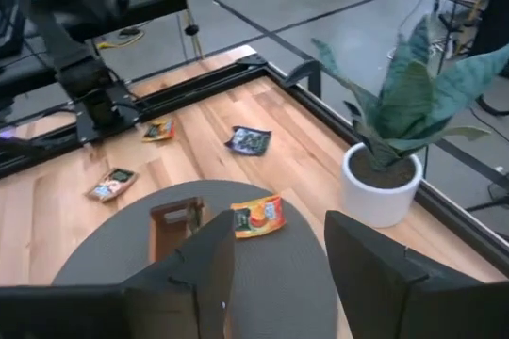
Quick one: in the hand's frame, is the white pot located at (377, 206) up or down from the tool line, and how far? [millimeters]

118 mm down

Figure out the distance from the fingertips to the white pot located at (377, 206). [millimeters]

about 304 mm

